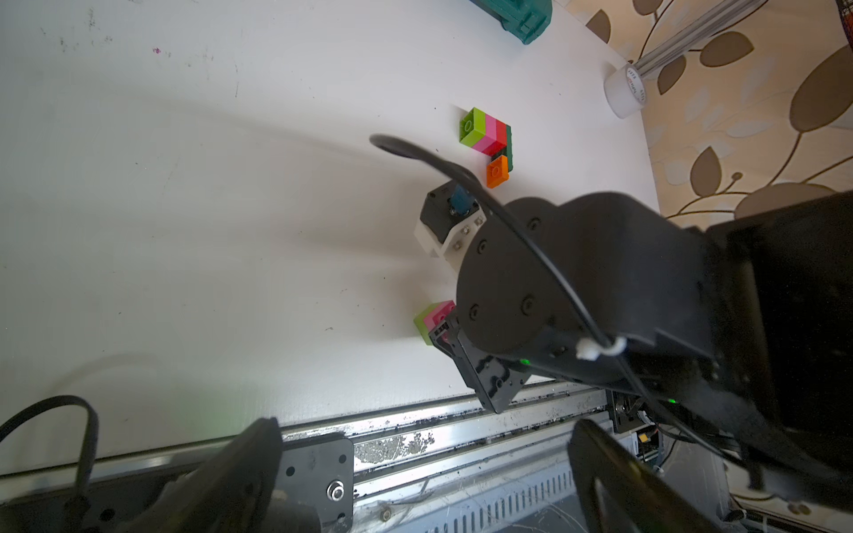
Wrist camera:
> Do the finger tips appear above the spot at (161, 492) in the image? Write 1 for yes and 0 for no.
1
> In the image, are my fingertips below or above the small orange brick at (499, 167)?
below
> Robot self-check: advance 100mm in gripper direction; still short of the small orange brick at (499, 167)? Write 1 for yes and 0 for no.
1
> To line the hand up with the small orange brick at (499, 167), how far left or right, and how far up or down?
right: 102mm, up: 18mm
